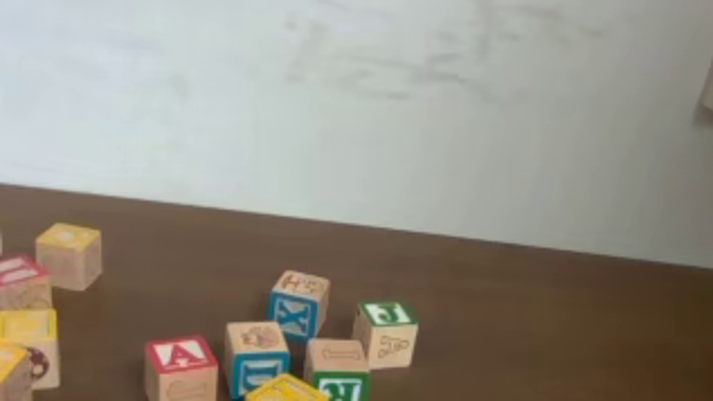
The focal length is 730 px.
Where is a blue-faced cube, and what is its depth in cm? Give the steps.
Position in the image: (300, 291)
Endpoints: (271, 300), (324, 311)
Apparent span = √((324 − 271)² + (311 − 300)²) = 54 px
Physical span ≈ 3.3 cm
Distance = focal length × physical span / apparent span = 730 × 3.3 / 54 = 44.6 cm
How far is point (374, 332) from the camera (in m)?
0.43
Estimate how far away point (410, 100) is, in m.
0.60
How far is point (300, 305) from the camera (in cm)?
44.6
